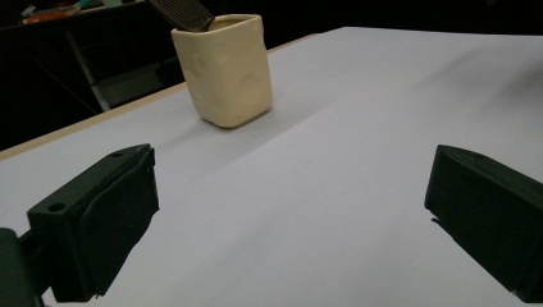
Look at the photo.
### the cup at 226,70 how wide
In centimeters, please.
9.9 cm

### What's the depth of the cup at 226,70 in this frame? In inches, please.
11.3 in

